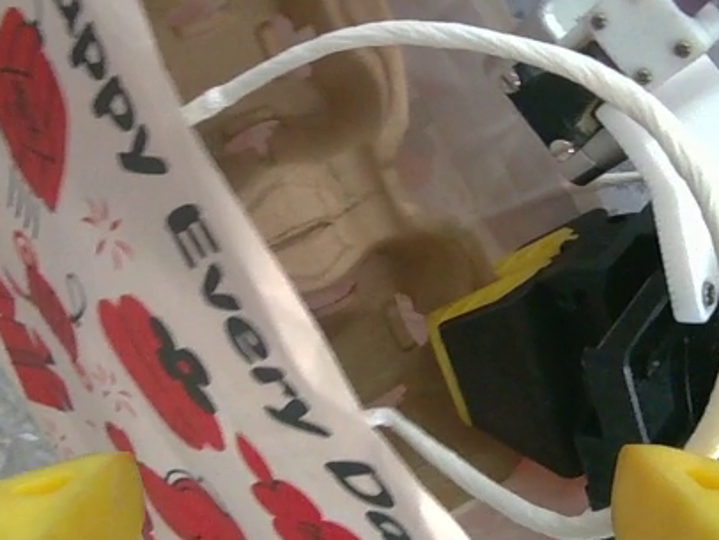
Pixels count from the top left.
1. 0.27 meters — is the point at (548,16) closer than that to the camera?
yes
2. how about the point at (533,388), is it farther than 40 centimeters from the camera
no
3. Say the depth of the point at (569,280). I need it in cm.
approx. 17.4 centimeters
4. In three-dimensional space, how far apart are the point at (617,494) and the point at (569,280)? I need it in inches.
approx. 3.4 inches
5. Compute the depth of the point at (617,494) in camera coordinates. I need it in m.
approx. 0.095 meters
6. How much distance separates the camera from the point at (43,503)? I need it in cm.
approx. 7.7 centimeters
